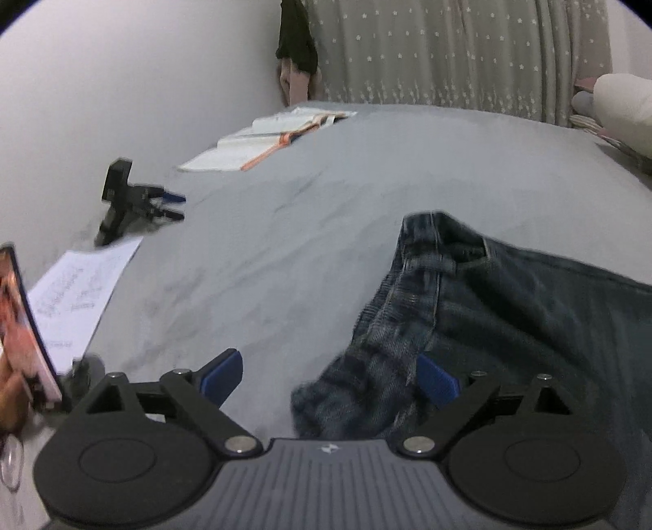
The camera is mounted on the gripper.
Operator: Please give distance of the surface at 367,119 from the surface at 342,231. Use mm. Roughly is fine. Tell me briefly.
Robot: They're about 759 mm apart.
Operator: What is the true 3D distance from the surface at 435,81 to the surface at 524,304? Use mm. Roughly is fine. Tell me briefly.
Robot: Just about 2154 mm.
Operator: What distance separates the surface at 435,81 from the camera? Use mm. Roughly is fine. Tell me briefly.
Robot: 1691 mm, roughly.
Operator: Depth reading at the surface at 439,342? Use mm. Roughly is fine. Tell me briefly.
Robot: Roughly 182 mm from the viewpoint.
